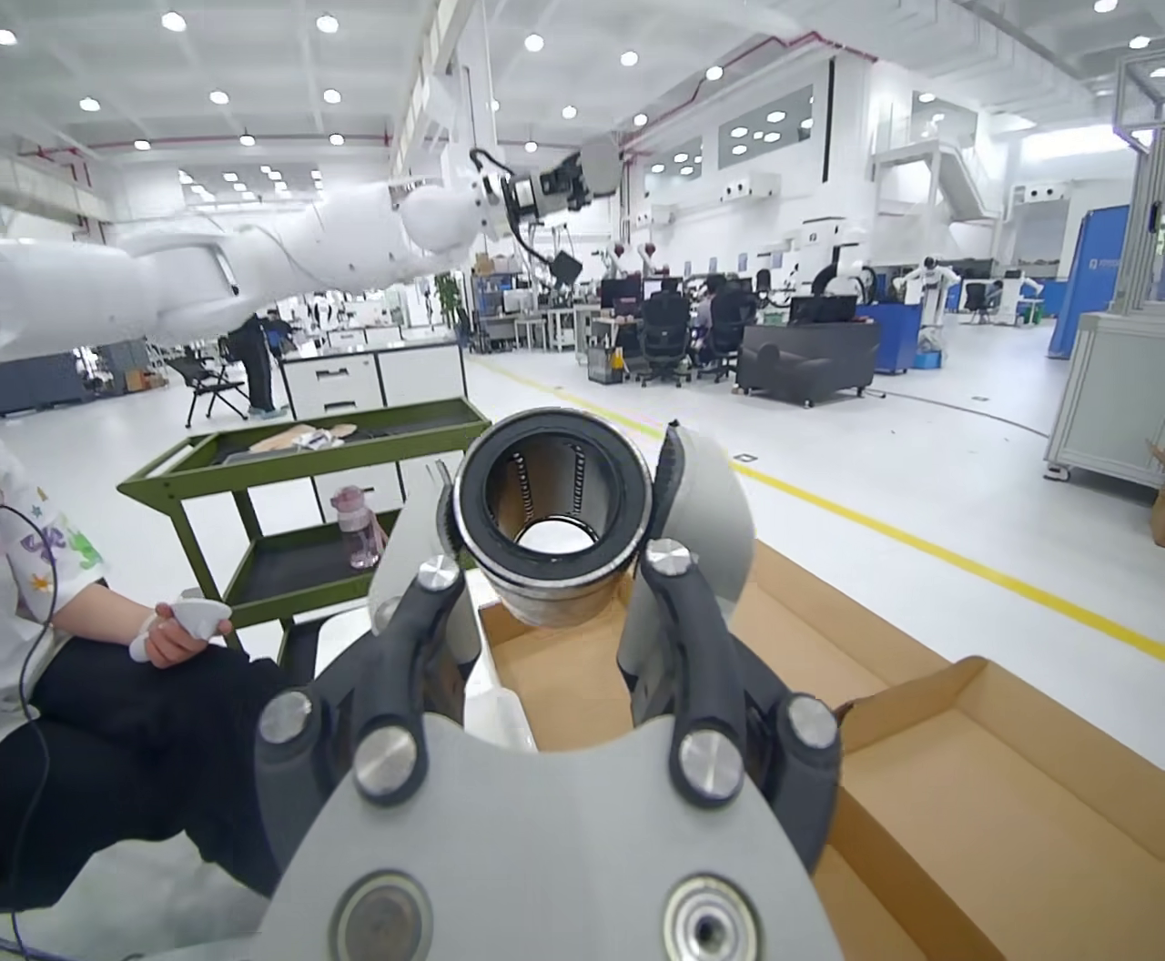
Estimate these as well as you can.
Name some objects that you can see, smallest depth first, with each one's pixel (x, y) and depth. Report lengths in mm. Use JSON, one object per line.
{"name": "green tool cart", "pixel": [281, 577], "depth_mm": 1089}
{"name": "pink water bottle", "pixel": [363, 539], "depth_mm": 1125}
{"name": "white drawer cabinet", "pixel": [326, 386], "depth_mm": 1644}
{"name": "white drawer cabinet", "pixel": [427, 374], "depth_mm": 1808}
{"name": "white drawer cabinet", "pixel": [380, 483], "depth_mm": 2003}
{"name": "black sofa", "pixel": [805, 365], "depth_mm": 3309}
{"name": "blue panel", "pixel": [900, 324], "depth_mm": 3733}
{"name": "black office chair", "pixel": [733, 309], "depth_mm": 4250}
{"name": "black office chair", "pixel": [663, 334], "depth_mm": 4358}
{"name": "black office chair", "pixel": [977, 301], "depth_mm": 5105}

